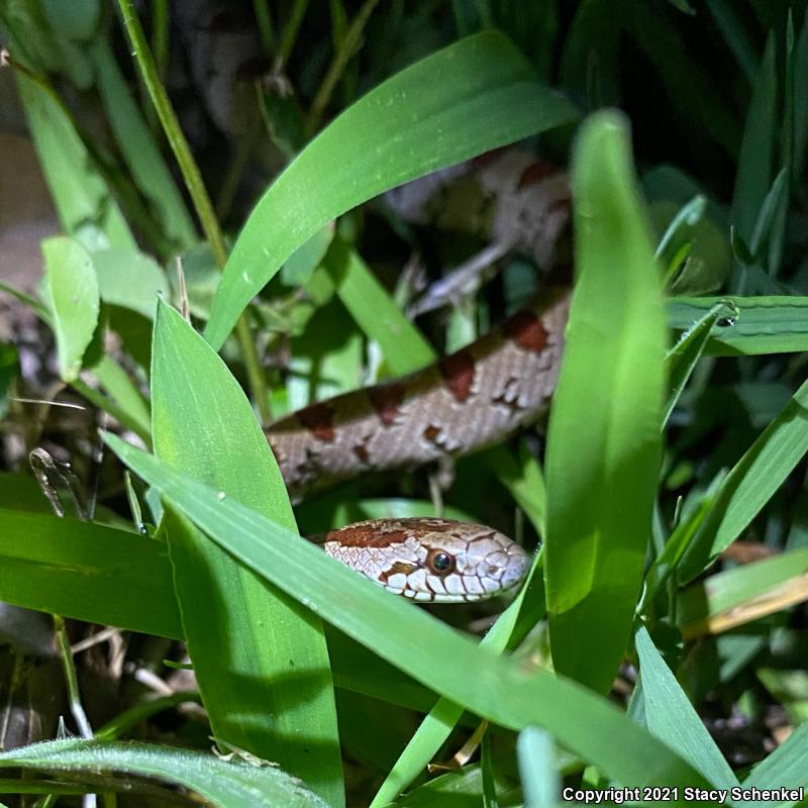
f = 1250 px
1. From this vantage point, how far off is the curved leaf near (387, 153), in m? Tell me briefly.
The curved leaf near (387, 153) sits 0.20 m from the camera.
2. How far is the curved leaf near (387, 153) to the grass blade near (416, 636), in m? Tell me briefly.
The distance from the curved leaf near (387, 153) to the grass blade near (416, 636) is 0.08 m.
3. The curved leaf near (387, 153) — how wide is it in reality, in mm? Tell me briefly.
The span of the curved leaf near (387, 153) from edge to edge is 15 mm.
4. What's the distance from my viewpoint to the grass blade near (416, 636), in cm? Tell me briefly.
Along the camera's viewing axis, the grass blade near (416, 636) is 15 cm out.
